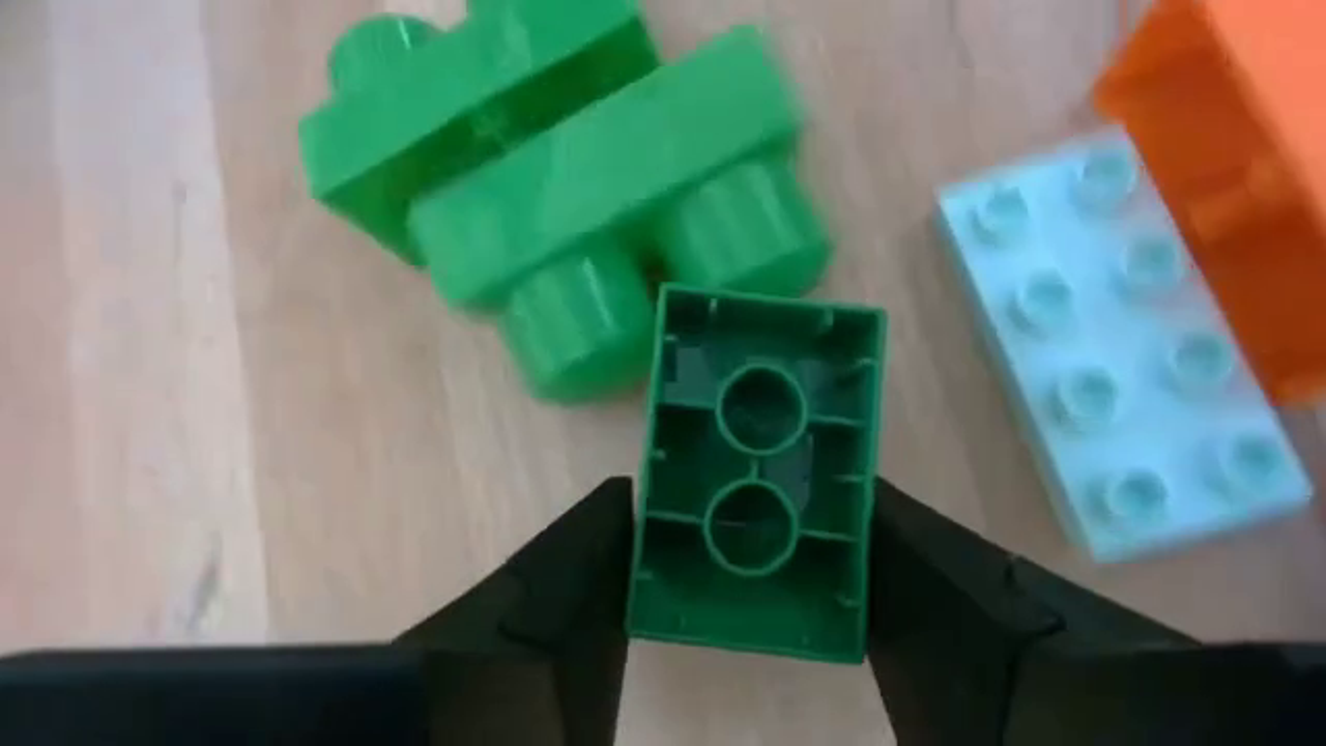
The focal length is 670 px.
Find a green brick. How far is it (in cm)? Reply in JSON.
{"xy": [757, 473], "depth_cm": 9.2}
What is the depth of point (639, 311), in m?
0.102
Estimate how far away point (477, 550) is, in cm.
12.9
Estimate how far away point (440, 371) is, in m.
0.137
